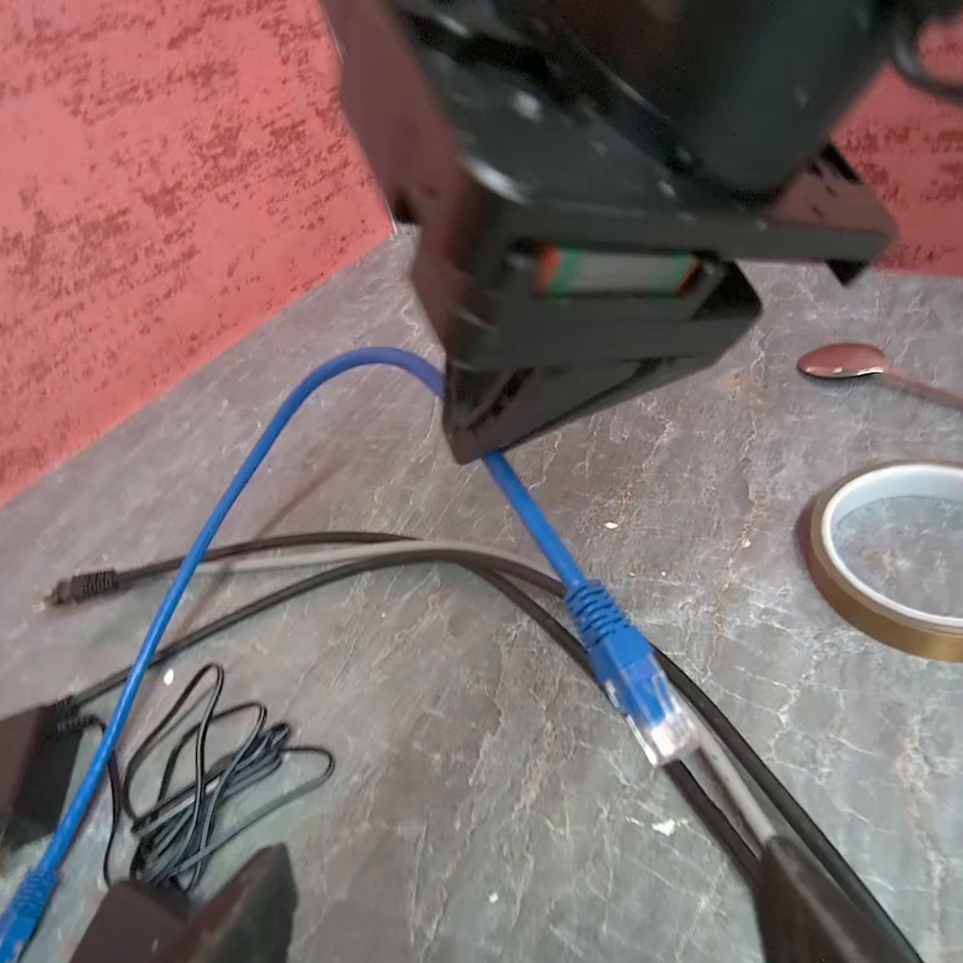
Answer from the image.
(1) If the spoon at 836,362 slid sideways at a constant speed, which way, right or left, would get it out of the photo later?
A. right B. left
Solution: B.
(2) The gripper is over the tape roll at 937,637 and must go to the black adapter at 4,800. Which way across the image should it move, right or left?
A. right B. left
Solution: B.
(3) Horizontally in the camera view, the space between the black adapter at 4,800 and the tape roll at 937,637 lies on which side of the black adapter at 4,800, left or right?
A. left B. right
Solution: B.
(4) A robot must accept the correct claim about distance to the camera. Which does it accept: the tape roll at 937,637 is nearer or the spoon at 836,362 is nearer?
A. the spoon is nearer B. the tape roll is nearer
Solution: B.
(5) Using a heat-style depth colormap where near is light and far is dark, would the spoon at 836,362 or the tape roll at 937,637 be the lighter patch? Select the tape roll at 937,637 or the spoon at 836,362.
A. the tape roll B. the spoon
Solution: A.
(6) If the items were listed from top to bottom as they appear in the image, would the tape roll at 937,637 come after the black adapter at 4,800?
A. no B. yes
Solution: A.
